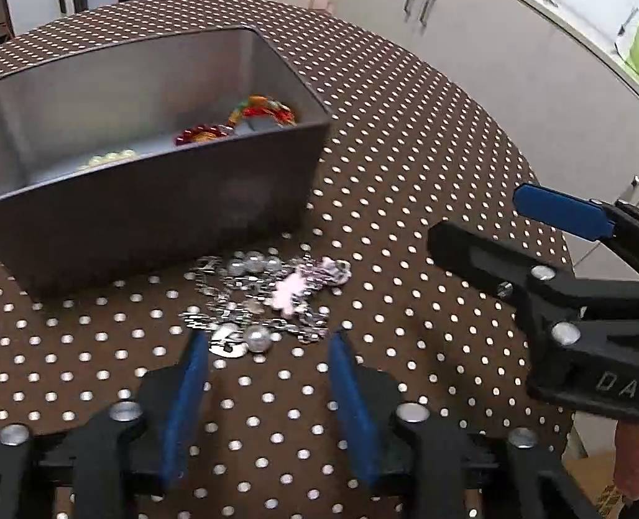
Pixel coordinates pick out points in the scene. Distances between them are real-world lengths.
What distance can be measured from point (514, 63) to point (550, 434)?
2.787ft

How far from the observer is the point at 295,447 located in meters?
0.14

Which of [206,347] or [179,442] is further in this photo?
[206,347]

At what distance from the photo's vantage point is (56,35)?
0.26 metres

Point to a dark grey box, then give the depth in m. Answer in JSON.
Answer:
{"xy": [143, 215], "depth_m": 0.130}

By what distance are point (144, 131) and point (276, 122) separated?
3.28 inches

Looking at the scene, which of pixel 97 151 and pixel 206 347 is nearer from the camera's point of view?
pixel 206 347

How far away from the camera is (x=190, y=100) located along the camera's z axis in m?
0.20

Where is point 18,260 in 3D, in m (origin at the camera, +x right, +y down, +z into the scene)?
(-0.114, 0.002, 0.112)

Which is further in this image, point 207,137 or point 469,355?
point 207,137

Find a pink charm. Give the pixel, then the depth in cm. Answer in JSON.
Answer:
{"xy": [289, 289], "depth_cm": 16.3}

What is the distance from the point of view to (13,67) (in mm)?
224

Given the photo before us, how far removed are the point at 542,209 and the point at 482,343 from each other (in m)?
0.08

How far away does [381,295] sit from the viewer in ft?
0.60

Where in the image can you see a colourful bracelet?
(262,109)

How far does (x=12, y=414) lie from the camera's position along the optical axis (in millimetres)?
108

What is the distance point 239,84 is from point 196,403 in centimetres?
17.8

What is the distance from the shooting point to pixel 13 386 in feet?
0.38

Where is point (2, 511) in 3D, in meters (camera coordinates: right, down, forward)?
(-0.051, 0.045, 0.037)

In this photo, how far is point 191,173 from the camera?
0.12m
